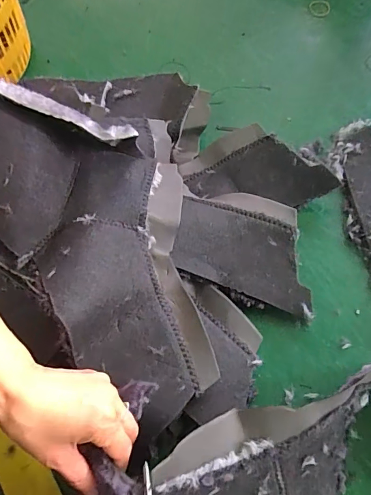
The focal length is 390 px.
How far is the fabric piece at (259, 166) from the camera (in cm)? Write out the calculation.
Opposite edges: (180, 165), (340, 184)
Actual size ≈ 22.6 cm
Apparent size = √((340 - 180)² + (184 - 165)²) = 161 px
Distance = focal length × actual size / apparent size = 390 × 22.6 / 161 = 54.7 cm
